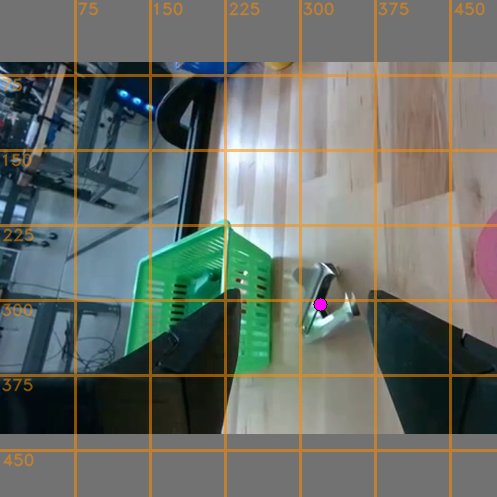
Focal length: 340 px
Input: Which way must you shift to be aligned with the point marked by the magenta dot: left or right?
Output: Right.
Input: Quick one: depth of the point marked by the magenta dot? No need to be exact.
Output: 22 centimetres.
